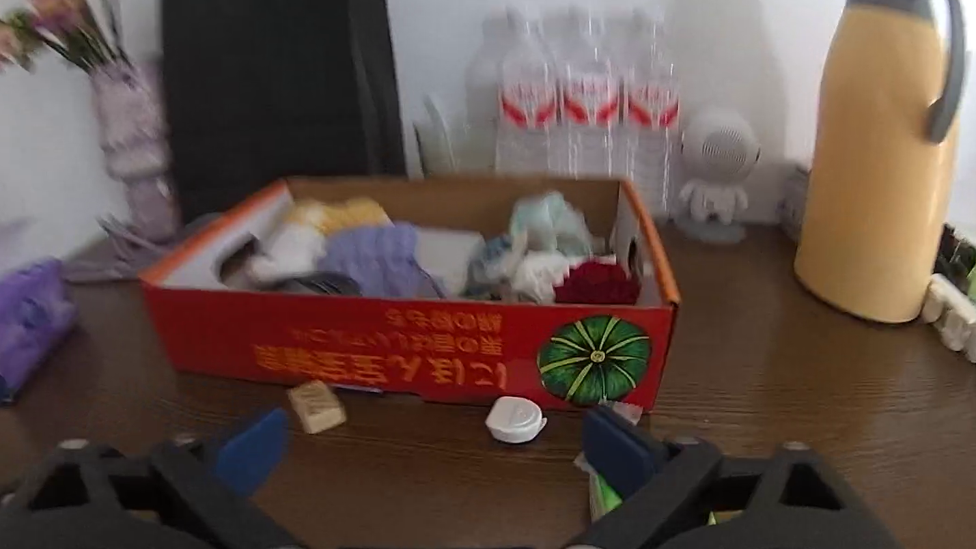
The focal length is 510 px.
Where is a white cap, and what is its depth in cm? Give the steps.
Location: (513, 418)
Edge pixels: (491, 409), (538, 432)
Size in pixels = √((538 − 491)² + (432 − 409)²) = 52 px
Physical size ≈ 2.8 cm
Depth = focal length × physical size ÷ size in pixels = 510 × 2.8 ÷ 52 = 27.5 cm
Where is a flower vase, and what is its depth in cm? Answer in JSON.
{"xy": [126, 98], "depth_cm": 49.5}
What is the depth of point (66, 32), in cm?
43.7
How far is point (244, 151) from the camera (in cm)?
49.8
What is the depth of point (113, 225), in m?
0.56
